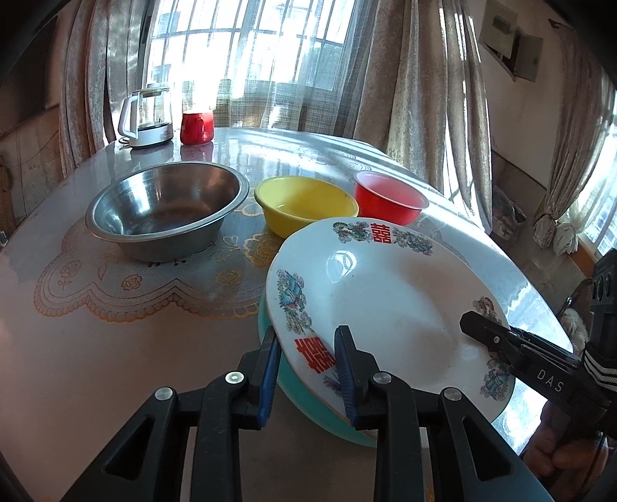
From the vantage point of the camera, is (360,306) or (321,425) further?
(360,306)

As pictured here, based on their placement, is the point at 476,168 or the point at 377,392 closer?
the point at 377,392

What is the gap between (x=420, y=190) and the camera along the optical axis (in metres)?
0.509

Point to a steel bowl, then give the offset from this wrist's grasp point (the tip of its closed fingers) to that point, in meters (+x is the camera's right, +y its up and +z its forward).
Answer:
(166, 209), offset (-0.170, 0.109, 0.114)

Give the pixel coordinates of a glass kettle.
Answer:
(147, 116)

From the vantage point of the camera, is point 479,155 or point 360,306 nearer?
point 360,306

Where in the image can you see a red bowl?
(390, 197)

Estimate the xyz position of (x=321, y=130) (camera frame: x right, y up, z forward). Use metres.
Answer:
(0.067, 0.663, 0.987)

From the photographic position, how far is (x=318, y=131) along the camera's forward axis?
0.991 m

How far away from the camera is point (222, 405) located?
0.207ft

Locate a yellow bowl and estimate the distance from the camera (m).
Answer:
(305, 203), 0.296 m

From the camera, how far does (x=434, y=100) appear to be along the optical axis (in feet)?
2.302

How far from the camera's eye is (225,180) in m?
0.247

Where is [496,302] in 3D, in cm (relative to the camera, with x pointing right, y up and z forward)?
(17.0, -2.9, 16.1)

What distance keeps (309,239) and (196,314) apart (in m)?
0.104

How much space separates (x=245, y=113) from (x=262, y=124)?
0.096 metres

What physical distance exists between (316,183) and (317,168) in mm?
183

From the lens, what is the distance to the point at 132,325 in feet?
0.467

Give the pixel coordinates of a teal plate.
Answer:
[305, 394]

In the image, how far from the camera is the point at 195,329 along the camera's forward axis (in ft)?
0.512

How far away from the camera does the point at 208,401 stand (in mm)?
64

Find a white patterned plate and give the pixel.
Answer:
[386,301]

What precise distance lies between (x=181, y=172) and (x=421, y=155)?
3.120ft
